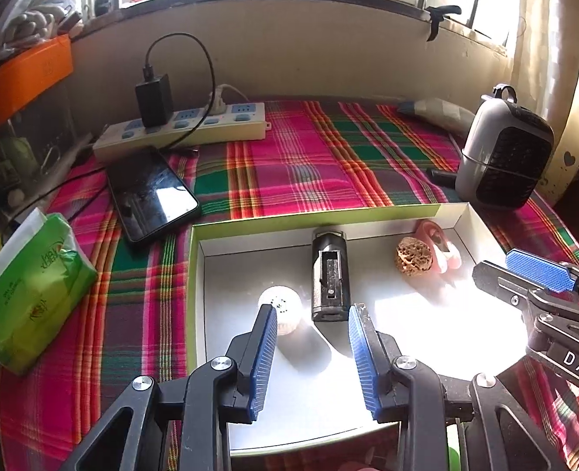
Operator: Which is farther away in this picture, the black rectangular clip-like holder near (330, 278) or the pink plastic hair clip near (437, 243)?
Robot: The pink plastic hair clip
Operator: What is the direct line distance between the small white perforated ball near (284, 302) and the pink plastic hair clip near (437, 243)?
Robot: 0.14 m
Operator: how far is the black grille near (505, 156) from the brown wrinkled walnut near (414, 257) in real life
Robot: 0.16 m
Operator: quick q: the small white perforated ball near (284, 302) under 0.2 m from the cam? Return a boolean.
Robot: True
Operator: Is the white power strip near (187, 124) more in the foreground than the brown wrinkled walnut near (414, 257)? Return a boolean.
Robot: False
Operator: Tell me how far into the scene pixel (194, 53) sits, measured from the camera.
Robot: 0.36 m
